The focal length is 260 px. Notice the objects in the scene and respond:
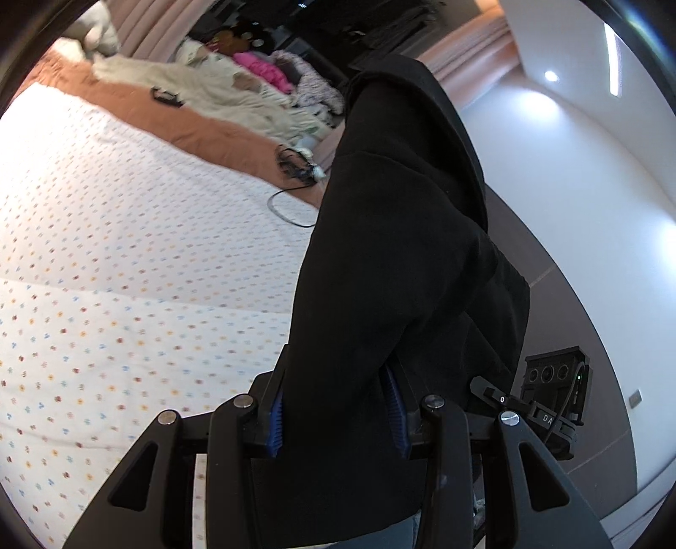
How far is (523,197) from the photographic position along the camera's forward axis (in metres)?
1.186

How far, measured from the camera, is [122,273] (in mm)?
279

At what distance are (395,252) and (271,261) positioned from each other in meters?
0.488

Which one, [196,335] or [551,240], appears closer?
[196,335]

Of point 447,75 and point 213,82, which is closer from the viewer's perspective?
point 213,82

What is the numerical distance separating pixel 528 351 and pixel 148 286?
152.3 cm

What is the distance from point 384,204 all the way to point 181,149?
66.6 centimetres

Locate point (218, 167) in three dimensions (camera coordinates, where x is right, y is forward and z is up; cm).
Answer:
(-32.0, 59.7, 31.7)

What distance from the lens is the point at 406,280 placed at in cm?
10.0

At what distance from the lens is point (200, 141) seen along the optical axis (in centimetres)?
53.5

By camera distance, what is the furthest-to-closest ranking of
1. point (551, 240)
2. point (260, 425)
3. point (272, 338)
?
1. point (551, 240)
2. point (272, 338)
3. point (260, 425)

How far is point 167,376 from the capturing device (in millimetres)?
257

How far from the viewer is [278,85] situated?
45.93 inches

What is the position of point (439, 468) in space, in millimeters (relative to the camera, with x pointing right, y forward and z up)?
(25, 48, -45)

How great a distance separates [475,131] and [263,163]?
1.589 m

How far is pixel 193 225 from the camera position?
445 millimetres

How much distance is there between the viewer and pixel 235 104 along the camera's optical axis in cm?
83.1
